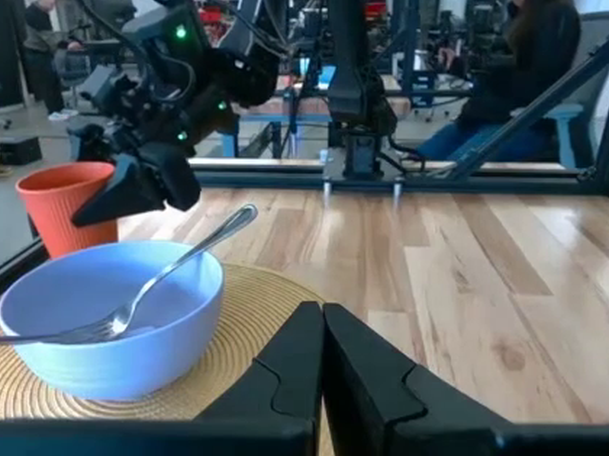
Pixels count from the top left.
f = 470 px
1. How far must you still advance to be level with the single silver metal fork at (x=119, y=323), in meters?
0.24 meters
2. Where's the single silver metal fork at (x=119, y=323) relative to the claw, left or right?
left
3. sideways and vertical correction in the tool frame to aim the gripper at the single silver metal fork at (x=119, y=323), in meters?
0.14 meters left, then 0.13 meters down
